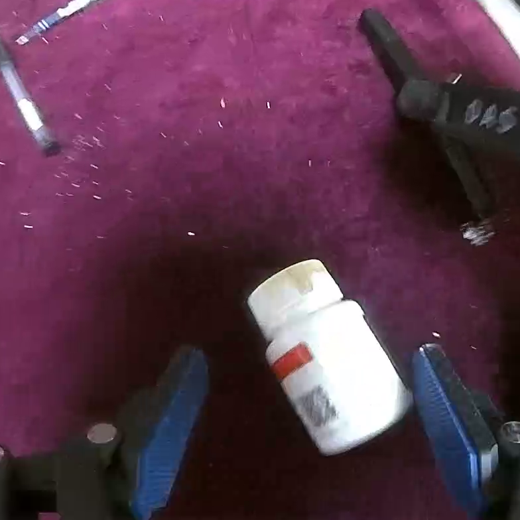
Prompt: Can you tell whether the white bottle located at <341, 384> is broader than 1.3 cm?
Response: yes

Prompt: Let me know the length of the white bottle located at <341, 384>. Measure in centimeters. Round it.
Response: 6 cm

